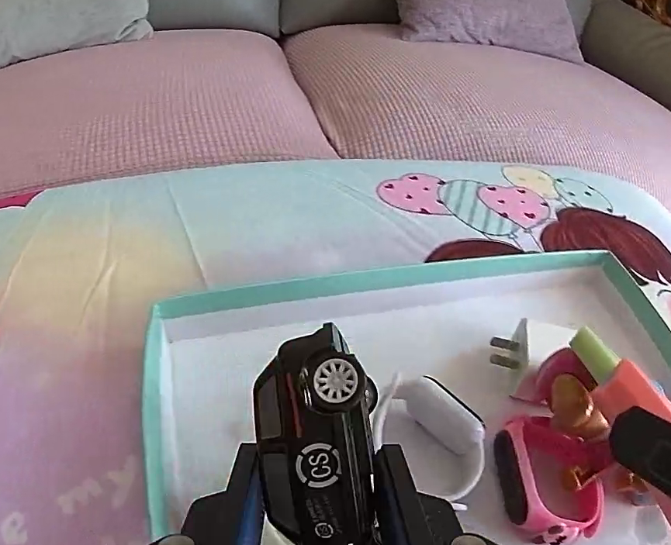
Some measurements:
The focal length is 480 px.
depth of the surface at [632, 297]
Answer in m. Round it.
0.27
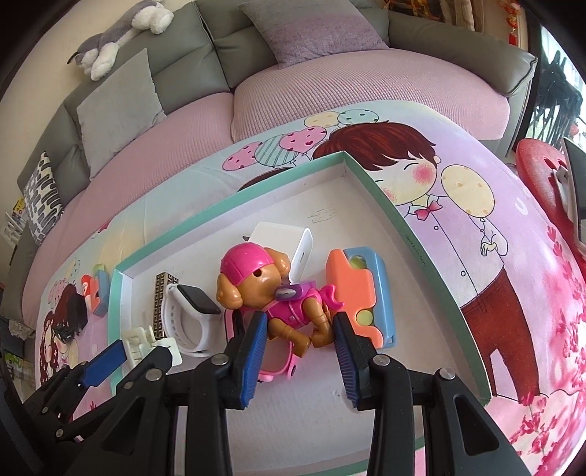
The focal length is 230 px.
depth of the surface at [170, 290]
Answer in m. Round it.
0.16
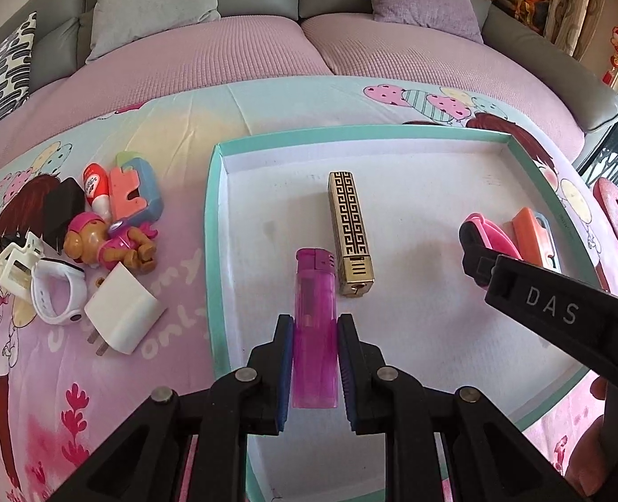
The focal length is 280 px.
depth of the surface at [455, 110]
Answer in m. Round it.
0.27
